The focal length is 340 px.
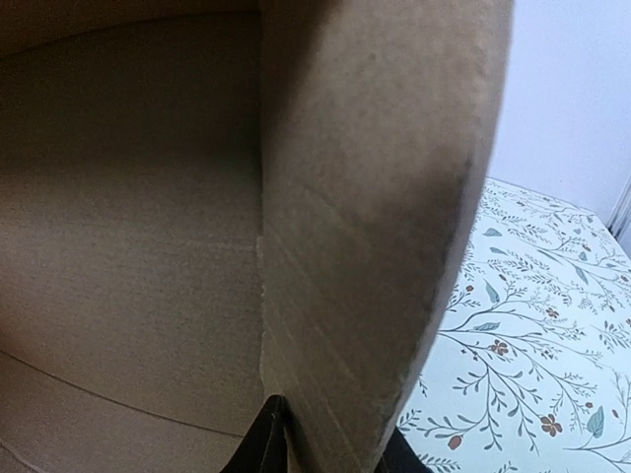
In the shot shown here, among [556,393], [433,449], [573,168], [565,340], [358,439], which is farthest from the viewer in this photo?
[573,168]

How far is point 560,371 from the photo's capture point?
20.5 cm

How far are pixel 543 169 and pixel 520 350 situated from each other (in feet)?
1.342

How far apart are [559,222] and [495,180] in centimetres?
13.5

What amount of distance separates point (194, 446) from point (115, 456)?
4.7 cm

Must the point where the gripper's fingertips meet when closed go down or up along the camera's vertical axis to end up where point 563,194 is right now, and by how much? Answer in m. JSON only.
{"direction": "up", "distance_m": 0.126}

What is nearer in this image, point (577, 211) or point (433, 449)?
point (433, 449)

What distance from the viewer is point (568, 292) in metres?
0.290

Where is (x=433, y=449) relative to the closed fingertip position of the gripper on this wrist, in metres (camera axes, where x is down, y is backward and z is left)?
(0.072, -0.067, -0.066)

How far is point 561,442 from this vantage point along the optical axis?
15.5cm

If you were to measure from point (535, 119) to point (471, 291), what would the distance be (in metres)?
0.371

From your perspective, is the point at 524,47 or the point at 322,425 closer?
the point at 322,425

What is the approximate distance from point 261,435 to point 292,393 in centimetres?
1.9

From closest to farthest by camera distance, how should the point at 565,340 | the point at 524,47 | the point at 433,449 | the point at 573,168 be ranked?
the point at 433,449 < the point at 565,340 < the point at 524,47 < the point at 573,168

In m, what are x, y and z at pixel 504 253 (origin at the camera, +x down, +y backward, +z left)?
(0.022, -0.338, -0.211)

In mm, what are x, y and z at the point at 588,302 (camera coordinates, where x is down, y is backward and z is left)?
(74, -279, -296)

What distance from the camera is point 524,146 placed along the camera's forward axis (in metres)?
0.483

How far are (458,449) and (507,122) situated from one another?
1.636 feet

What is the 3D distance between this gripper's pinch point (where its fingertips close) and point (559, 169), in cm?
60.0

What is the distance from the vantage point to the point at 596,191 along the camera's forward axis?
472mm

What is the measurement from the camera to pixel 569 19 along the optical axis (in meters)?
0.348

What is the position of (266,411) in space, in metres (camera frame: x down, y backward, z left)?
(0.047, -0.080, 0.013)

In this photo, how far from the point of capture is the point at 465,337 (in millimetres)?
235

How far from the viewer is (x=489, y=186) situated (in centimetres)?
49.1

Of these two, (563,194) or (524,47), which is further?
(563,194)

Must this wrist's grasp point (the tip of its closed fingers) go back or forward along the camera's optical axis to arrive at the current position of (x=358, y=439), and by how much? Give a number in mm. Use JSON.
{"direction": "back", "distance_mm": 35}

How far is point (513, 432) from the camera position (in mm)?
166
